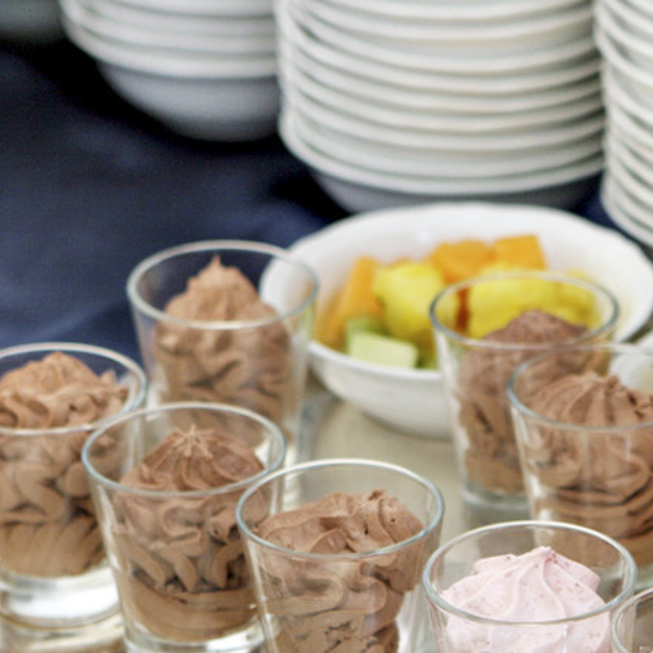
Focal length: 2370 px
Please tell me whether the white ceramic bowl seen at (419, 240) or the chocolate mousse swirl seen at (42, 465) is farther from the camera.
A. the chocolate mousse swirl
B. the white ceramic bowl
B. the white ceramic bowl
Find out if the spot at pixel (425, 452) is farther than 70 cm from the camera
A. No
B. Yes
B. Yes
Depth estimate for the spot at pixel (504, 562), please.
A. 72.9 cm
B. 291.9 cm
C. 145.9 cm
A. 72.9 cm
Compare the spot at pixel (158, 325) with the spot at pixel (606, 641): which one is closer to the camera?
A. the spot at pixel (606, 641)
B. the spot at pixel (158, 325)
A. the spot at pixel (606, 641)
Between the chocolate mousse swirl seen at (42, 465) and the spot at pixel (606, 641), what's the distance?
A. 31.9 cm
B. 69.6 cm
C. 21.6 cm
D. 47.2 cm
C. 21.6 cm
